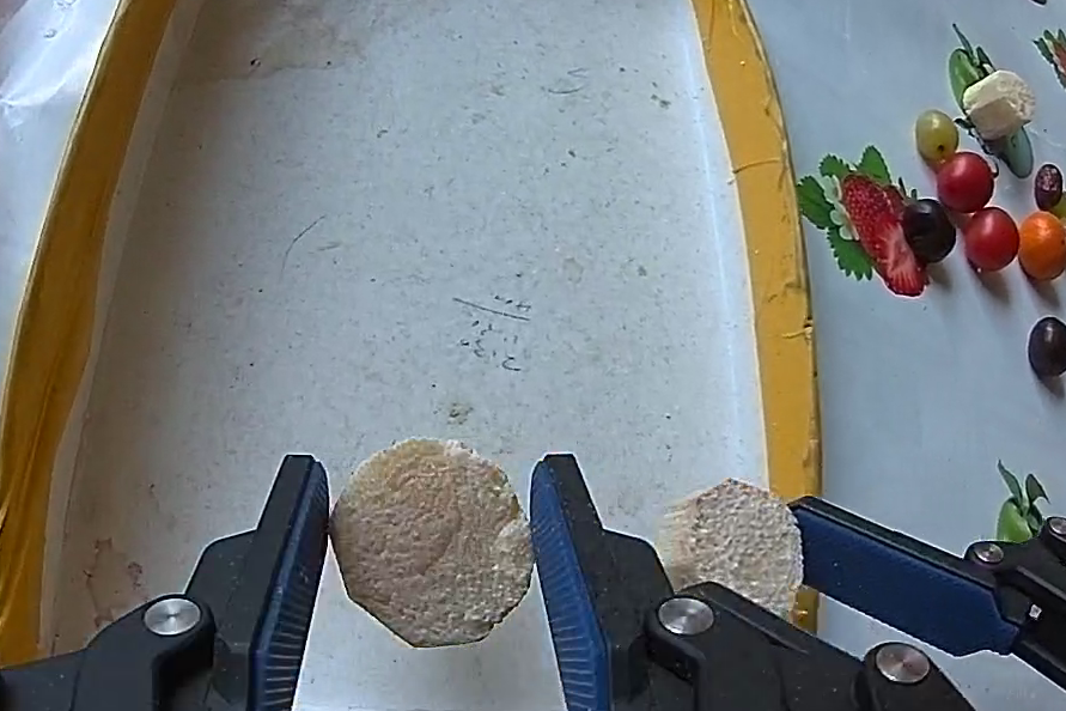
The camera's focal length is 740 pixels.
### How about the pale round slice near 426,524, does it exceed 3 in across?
nope

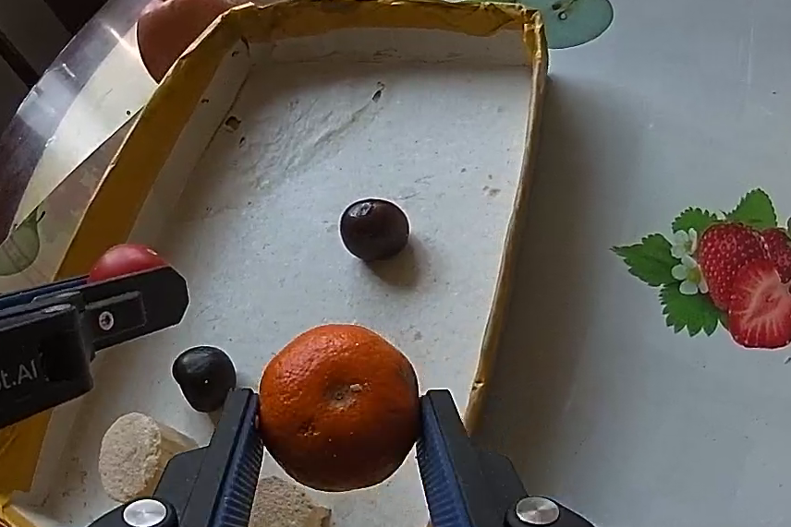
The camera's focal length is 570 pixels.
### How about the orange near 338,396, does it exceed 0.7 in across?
yep

